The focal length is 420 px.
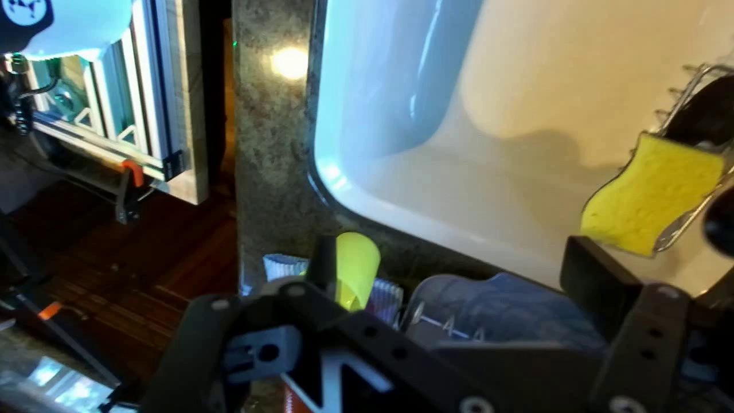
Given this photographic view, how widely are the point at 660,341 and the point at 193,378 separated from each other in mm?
97

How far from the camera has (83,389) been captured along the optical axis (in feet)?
3.686

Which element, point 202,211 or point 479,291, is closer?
point 479,291

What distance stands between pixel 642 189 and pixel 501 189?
6.78 inches

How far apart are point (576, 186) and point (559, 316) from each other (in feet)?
0.710

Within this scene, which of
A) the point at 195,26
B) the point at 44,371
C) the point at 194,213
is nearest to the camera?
the point at 195,26

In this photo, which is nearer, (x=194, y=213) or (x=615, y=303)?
(x=615, y=303)

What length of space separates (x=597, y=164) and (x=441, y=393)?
1.861 feet

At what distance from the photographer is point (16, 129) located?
2.193 feet

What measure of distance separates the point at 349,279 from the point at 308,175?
12.6 cm

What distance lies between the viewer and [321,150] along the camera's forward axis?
46.0cm

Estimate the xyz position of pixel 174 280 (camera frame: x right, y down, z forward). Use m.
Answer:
(-0.635, 0.235, 1.364)

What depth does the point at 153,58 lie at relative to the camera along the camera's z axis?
520mm

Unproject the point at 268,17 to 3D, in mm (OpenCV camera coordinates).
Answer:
(-92, -172, 379)

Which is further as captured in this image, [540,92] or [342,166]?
[540,92]

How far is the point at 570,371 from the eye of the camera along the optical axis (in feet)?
0.291

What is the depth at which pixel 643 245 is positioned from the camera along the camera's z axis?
42.0 centimetres

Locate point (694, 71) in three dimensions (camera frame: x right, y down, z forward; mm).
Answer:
(358, -152, 466)

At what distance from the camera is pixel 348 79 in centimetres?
43.6

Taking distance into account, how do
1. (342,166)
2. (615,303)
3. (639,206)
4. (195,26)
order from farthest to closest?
(195,26)
(342,166)
(639,206)
(615,303)

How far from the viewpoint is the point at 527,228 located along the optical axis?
493 mm

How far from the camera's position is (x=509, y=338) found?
43.1 centimetres

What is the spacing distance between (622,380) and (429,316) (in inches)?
14.38
